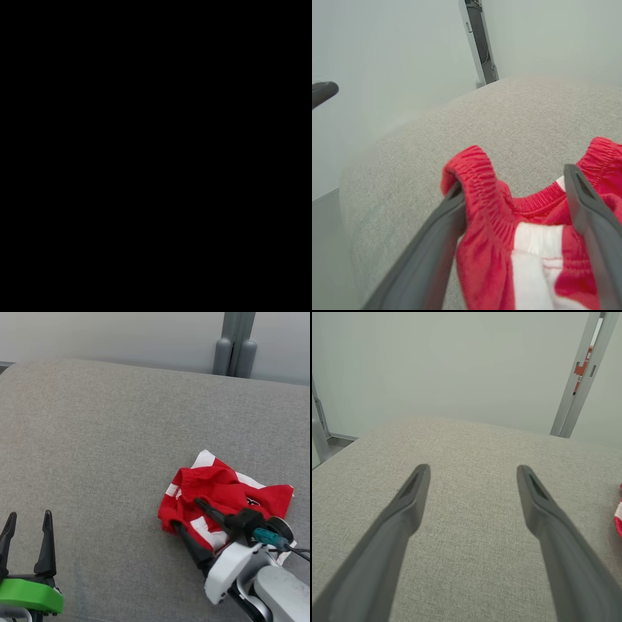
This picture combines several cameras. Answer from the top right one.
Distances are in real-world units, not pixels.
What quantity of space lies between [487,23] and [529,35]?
0.27 meters

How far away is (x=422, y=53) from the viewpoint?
2.617 ft

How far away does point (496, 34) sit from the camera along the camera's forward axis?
973 millimetres

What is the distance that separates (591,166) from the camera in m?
0.13

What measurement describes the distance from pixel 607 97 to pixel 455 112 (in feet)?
0.93

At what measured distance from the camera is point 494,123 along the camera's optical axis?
13.65 inches

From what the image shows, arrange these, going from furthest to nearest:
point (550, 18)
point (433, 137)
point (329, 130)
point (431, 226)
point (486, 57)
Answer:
point (486, 57), point (329, 130), point (550, 18), point (433, 137), point (431, 226)

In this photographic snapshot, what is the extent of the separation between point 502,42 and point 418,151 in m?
0.84

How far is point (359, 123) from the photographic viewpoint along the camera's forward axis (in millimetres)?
810

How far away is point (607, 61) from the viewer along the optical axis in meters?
0.59

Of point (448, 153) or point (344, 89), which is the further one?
point (344, 89)

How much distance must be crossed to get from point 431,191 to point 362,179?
0.475ft

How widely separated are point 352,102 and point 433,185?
62.7cm

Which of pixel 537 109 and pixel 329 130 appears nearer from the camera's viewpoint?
pixel 537 109

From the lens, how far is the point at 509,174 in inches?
9.55

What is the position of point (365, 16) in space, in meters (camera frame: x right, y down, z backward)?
(-0.298, -0.412, -0.685)

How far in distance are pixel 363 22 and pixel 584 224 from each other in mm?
825

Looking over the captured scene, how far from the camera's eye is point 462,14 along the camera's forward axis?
0.79 metres

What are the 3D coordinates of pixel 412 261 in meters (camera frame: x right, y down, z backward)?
(-0.015, 0.031, -0.065)

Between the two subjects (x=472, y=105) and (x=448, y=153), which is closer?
(x=448, y=153)

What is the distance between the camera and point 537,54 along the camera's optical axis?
0.82 meters

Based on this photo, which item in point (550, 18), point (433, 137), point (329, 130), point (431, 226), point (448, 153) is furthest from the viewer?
point (329, 130)

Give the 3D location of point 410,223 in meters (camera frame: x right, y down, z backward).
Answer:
(-0.060, 0.075, -0.249)
